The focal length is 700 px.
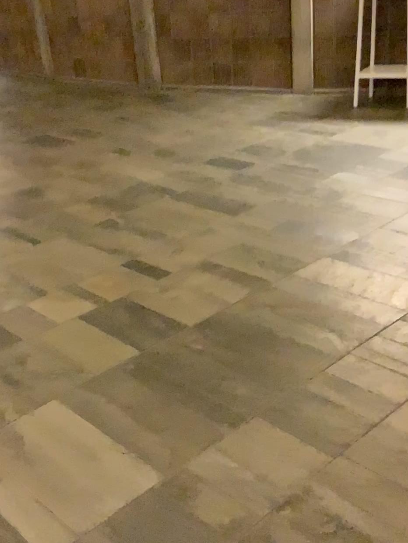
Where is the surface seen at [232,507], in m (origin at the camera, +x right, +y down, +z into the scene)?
(0.08, 0.63, 1.89)

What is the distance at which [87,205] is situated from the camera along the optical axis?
4343 millimetres

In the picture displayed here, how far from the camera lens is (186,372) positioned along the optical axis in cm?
252

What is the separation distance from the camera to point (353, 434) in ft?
6.97

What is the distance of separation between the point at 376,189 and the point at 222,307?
1731 mm

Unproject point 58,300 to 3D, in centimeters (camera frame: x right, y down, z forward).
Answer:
(-66, 13, 314)

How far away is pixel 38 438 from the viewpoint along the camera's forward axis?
223cm

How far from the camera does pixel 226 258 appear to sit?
3427 mm

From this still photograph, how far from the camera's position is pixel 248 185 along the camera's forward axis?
4.47 metres

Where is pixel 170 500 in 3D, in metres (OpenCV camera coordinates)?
(-0.09, 0.63, 1.93)

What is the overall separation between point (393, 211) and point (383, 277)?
862mm

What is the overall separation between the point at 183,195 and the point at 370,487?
2.76 m

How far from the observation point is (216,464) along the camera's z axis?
2.05m

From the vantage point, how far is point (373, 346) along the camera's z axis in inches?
102

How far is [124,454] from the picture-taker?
213cm

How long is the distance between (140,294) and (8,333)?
0.60 m
